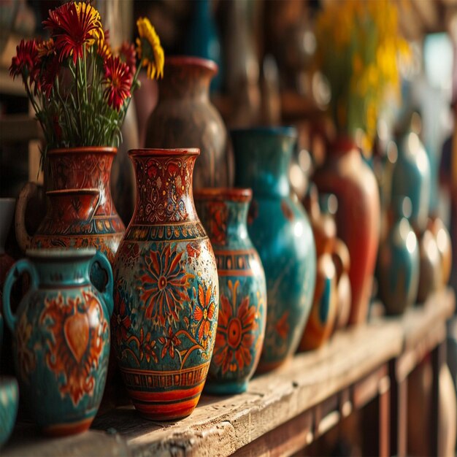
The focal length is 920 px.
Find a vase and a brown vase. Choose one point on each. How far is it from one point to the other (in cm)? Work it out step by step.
Vase: pixel (164, 290), depth ≈ 114.0 cm
Brown vase: pixel (354, 216), depth ≈ 175.0 cm
Gap across the image ≈ 33.3 cm
Depth gap = 175.0 − 114.0 = 61.0 cm
Distance = √(gap across the image² + depth gap²) = √(33.3² + 61.0²) = 69.5 cm
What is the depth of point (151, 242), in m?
1.158
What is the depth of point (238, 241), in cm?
130.4
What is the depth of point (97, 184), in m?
1.212
